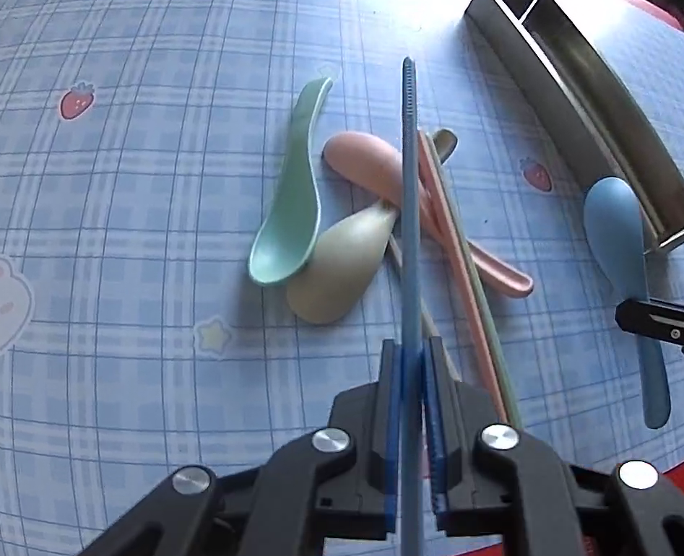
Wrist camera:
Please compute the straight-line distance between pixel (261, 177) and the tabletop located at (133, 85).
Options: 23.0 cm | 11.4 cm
11.4 cm
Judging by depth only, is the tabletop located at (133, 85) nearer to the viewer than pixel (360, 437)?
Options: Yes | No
No
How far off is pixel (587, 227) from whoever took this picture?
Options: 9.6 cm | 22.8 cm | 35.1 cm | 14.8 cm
22.8 cm
